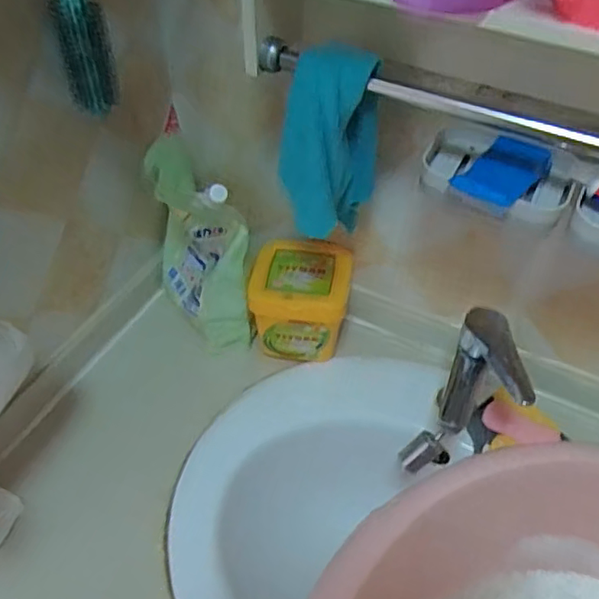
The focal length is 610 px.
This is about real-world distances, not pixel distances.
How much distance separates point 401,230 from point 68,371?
42.8 centimetres

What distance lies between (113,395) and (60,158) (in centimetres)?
28.6

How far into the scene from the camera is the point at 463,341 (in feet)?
2.095

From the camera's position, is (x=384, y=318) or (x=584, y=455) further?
(x=384, y=318)

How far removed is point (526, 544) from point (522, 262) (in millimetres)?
282

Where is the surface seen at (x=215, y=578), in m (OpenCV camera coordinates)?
(-0.084, 0.282, 0.614)

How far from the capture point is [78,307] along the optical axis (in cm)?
72.2

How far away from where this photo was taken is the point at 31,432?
0.690m

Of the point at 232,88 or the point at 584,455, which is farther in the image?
the point at 232,88

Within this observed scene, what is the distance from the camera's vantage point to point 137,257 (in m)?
0.790

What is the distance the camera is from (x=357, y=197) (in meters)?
0.615

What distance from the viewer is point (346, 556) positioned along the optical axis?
0.439 meters

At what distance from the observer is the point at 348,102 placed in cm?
51.2

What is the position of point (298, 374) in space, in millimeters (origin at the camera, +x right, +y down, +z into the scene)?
(-1, 92, 746)

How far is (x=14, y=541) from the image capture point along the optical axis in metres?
0.636

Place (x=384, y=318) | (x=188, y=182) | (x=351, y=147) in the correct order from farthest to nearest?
(x=384, y=318) > (x=188, y=182) > (x=351, y=147)

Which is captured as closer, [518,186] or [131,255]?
[518,186]

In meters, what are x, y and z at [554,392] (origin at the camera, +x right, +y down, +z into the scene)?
(0.304, 0.111, 0.725)

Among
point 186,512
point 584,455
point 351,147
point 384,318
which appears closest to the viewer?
point 584,455

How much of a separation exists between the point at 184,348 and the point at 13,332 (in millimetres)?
300

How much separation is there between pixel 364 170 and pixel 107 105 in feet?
0.819

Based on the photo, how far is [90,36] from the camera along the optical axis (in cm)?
51.6

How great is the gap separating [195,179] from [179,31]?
171 mm
